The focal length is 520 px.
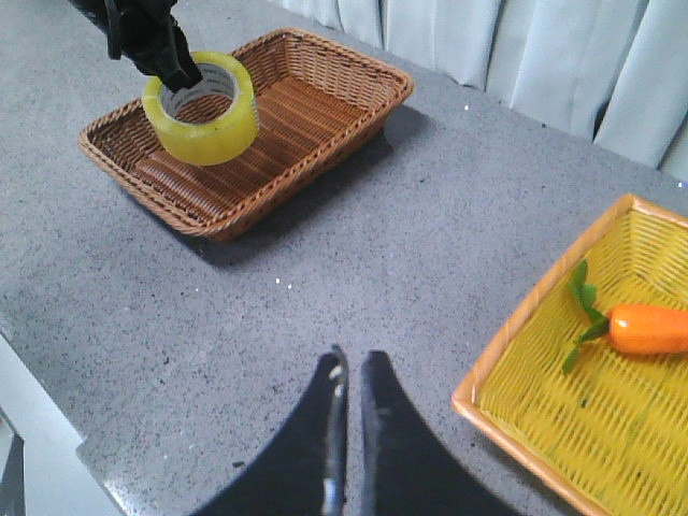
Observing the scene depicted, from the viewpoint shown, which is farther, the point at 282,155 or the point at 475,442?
the point at 282,155

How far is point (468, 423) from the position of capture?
0.425 metres

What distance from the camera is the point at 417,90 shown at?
28.83 inches

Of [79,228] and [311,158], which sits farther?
[79,228]

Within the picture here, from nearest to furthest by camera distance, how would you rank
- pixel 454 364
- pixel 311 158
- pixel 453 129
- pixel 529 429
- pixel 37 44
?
pixel 529 429 < pixel 454 364 < pixel 311 158 < pixel 453 129 < pixel 37 44

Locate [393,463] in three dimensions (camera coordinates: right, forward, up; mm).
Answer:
(6, 71, -29)

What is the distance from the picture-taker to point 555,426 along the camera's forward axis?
1.345 feet

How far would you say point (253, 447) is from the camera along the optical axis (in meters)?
0.420

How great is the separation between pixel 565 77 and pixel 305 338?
1.379 feet

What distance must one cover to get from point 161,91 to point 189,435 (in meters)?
0.322

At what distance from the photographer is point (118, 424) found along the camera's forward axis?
0.437 metres

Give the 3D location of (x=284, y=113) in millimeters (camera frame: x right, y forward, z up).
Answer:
(-83, 687, 174)

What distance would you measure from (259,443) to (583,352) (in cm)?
28.0

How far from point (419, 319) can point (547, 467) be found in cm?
18.1

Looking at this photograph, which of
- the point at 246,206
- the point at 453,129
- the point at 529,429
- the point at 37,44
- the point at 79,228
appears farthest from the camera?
the point at 37,44

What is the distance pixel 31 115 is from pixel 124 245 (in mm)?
309

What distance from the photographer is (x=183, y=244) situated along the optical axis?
562 millimetres

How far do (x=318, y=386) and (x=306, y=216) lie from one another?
49.2cm

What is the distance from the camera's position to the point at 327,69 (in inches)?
27.54

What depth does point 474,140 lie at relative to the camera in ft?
2.163

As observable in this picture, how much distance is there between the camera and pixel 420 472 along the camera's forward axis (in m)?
0.069

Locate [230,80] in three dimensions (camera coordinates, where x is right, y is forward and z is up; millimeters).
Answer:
(-120, 538, 170)

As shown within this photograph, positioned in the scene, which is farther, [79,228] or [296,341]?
[79,228]
